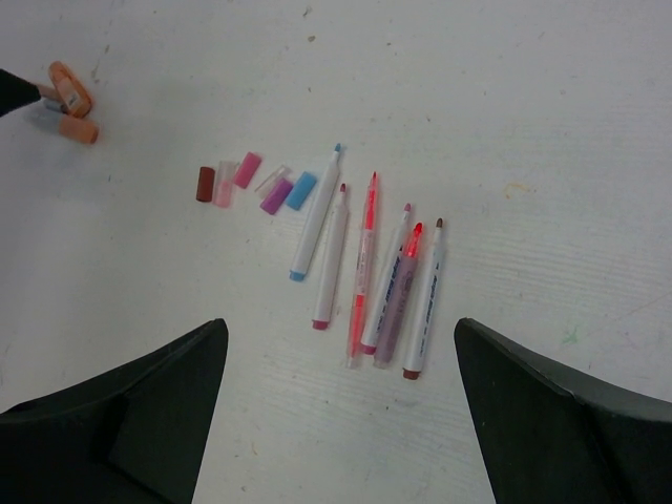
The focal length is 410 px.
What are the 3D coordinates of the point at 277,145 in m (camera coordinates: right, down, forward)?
(-0.056, -0.096, 0.350)

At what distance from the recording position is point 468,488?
263mm

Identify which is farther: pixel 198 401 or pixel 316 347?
pixel 316 347

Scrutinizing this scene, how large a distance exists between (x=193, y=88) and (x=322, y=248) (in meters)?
0.21

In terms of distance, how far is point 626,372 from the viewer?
24.1cm

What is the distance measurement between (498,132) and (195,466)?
269 mm

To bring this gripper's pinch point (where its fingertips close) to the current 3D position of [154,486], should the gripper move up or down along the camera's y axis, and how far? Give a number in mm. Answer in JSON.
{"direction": "down", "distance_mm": 33}

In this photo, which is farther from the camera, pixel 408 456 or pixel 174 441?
pixel 408 456

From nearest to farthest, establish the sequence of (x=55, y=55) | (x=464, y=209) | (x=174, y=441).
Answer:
(x=174, y=441) → (x=464, y=209) → (x=55, y=55)

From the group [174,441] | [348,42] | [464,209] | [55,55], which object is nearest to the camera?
[174,441]

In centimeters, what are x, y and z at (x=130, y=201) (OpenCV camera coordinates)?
(-21.1, -5.7, 40.4)

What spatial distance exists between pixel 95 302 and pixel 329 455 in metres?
0.28

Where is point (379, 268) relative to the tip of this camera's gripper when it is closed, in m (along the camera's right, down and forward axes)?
(0.027, -0.011, 0.152)

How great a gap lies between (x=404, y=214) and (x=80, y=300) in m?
0.34

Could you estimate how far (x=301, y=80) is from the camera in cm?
35.0

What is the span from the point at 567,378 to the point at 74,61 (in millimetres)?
577

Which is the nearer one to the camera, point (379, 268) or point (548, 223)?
point (548, 223)

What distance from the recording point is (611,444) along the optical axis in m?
0.06

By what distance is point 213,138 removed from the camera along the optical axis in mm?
376

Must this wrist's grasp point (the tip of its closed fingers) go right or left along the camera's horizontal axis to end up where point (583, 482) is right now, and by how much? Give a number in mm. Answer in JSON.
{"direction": "right", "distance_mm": 43}

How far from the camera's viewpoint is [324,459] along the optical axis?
300mm

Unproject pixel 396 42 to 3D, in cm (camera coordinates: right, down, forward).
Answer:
(4.1, -17.0, 32.2)

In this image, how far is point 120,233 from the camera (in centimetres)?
40.4

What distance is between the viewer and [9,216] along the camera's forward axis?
1.548 ft

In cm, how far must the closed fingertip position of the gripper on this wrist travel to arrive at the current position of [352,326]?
15.6

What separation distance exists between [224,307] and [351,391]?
13.0 centimetres

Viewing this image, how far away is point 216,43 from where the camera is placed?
0.39 meters
